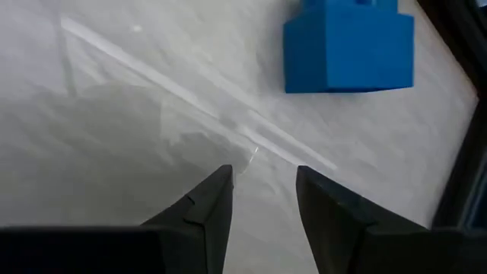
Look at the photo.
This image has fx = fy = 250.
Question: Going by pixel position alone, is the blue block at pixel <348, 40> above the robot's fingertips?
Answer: Yes.

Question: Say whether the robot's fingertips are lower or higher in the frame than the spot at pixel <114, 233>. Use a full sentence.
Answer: In the frame, the robot's fingertips appear higher than the spot at pixel <114, 233>.

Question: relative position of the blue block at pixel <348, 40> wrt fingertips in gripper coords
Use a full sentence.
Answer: The displacement from the fingertips to the blue block at pixel <348, 40> in the end-effector frame is 40 millimetres to the right, 57 millimetres up and 28 millimetres forward.

